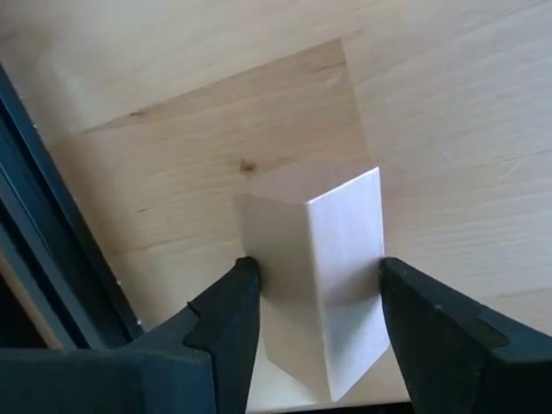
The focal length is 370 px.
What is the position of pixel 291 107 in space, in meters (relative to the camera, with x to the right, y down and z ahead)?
(0.005, -0.029, 0.109)

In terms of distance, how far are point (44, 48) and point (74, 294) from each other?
8.4 cm

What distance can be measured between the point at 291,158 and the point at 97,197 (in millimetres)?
72

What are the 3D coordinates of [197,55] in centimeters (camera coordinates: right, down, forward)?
(-2.3, -4.4, 10.9)

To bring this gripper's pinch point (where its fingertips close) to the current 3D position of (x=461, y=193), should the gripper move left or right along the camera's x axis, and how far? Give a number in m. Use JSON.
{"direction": "right", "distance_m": 0.042}

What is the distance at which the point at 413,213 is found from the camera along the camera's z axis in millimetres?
112

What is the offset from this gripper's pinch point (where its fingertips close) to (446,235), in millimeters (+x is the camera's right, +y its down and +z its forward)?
(40, -12, 3)

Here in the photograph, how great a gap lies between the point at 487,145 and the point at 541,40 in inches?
1.08

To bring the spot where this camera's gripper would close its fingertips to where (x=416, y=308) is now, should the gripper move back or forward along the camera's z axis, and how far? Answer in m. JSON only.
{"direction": "back", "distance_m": 0.032}

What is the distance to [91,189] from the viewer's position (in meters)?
0.133

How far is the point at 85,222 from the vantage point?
138 mm

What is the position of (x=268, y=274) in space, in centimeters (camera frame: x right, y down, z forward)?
(-0.2, 1.8, 10.1)

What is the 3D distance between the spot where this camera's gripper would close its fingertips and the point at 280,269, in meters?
0.017

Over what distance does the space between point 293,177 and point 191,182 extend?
3.9 centimetres

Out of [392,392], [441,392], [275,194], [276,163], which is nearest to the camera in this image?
[441,392]

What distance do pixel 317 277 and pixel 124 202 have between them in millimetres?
79

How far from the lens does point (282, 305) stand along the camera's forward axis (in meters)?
0.100

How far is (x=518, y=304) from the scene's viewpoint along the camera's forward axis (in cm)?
11.5

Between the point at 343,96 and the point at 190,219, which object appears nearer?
the point at 343,96

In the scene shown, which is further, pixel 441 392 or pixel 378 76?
pixel 378 76

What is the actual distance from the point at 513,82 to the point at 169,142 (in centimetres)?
9.9

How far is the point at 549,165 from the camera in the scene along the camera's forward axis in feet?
0.326

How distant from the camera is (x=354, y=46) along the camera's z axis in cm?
9.9

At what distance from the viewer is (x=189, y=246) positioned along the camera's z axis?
0.133m

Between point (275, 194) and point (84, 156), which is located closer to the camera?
point (275, 194)

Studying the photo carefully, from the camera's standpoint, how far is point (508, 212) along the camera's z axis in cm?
10.6

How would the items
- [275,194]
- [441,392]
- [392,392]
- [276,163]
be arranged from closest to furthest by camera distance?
[441,392]
[275,194]
[276,163]
[392,392]
